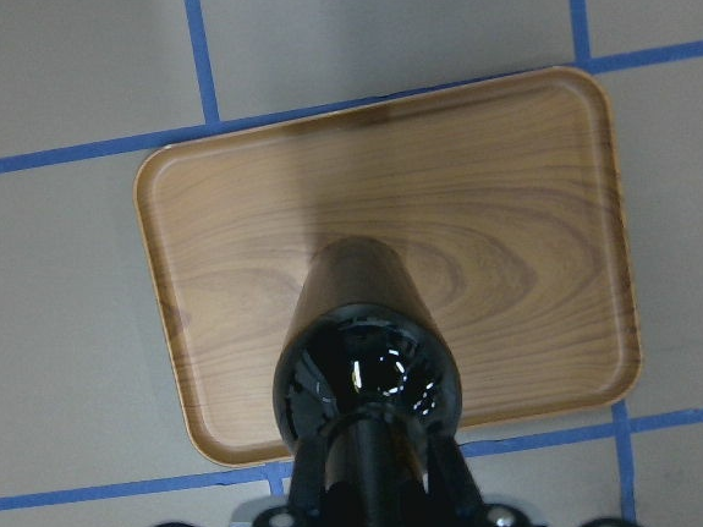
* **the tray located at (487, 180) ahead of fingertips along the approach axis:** 0.22 m
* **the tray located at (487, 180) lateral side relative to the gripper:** right
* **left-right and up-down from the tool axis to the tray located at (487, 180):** right by 0.09 m, up by 0.09 m
